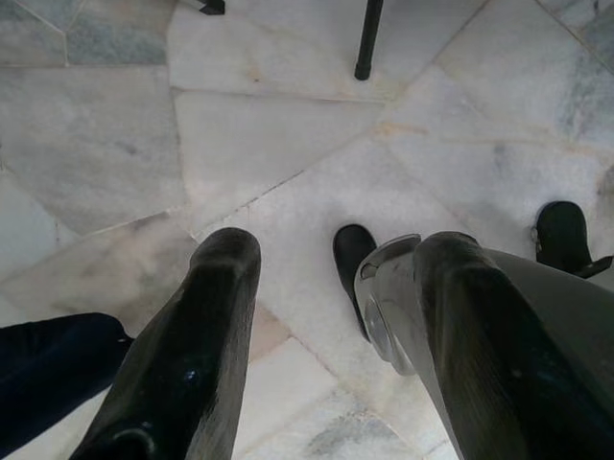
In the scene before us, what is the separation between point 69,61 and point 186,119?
8.58 inches

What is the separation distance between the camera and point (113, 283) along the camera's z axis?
0.646 m

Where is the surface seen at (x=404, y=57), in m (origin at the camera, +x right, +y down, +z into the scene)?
(0.144, -0.269, 0.606)

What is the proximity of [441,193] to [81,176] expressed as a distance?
0.586 m

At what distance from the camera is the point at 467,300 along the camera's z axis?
0.240ft

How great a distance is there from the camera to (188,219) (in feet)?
2.073

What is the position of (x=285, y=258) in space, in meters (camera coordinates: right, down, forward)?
(-0.042, 0.046, 0.627)

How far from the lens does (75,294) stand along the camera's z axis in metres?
0.651

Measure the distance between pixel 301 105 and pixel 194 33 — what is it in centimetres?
20.8

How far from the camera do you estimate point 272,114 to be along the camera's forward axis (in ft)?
2.026

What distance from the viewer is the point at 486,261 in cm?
8.2

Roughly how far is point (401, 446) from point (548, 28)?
0.700m

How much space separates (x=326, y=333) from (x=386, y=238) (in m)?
0.179

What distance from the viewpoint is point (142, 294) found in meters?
0.644

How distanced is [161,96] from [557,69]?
24.52 inches

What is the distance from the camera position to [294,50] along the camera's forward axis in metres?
0.612

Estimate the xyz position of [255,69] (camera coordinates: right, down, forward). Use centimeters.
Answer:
(-8.9, -25.4, 61.6)

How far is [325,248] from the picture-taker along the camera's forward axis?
0.623 meters
